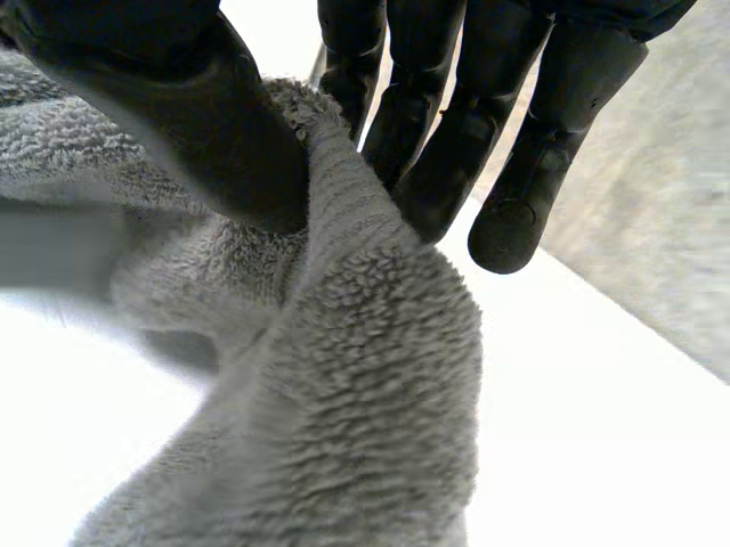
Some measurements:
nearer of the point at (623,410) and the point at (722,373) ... the point at (623,410)
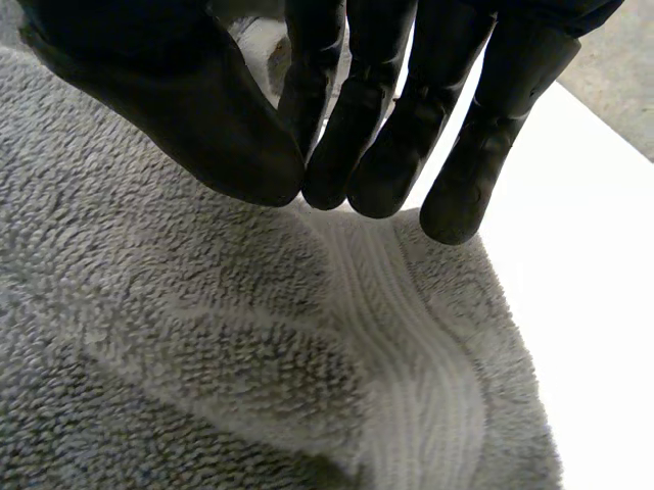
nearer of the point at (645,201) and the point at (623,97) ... the point at (645,201)
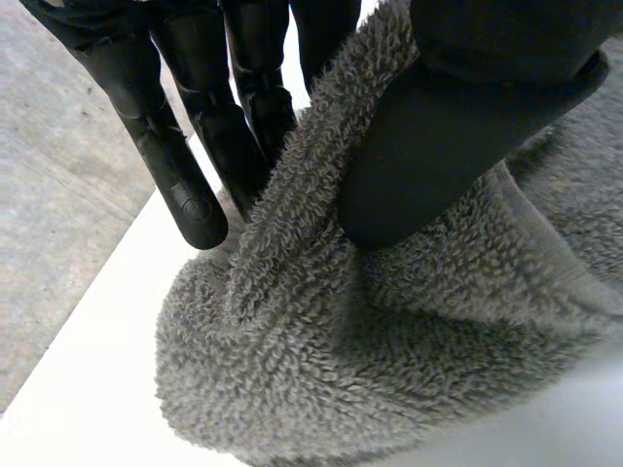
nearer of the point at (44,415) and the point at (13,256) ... the point at (44,415)
